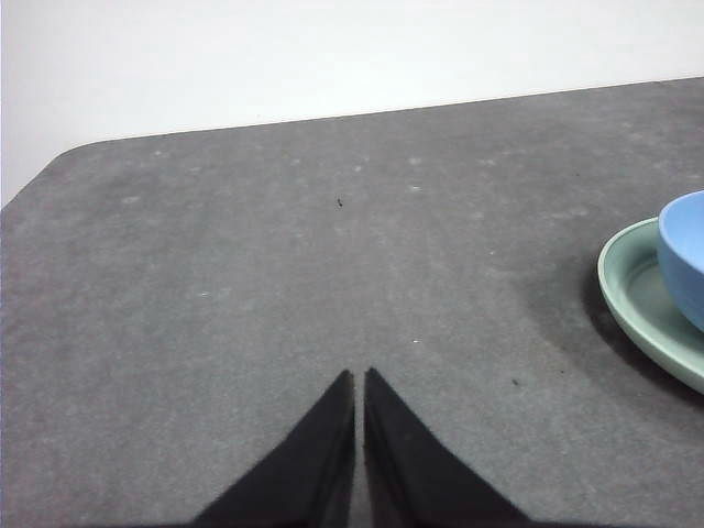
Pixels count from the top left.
Checking: how far is the spot at (600, 189) from my camera right now?
1. 0.461 m 2. 1.349 m 3. 0.659 m 4. 0.943 m
1
Can you tell how far the spot at (34, 493) is from the camera?
1. 0.460 m 2. 0.235 m
2
Say whether the spot at (356, 350) sits closer to the lens than the spot at (261, 186) does.
1. No 2. Yes
2
